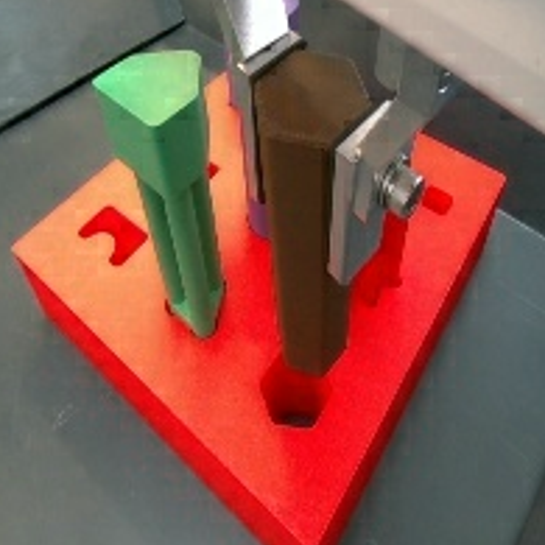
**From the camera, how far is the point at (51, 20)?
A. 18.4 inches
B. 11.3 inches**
A

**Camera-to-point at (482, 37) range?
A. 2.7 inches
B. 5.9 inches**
A

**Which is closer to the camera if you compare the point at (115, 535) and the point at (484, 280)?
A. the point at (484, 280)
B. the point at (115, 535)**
B

